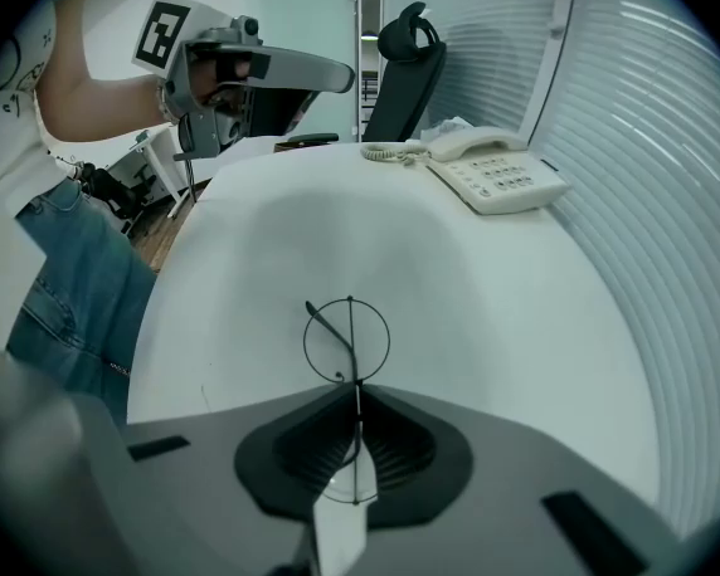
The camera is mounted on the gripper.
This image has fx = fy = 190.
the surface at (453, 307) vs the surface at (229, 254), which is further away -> the surface at (229, 254)
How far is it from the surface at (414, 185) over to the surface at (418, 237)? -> about 11.6cm
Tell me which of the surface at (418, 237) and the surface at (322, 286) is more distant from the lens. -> the surface at (418, 237)
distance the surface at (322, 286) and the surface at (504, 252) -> about 20.1cm
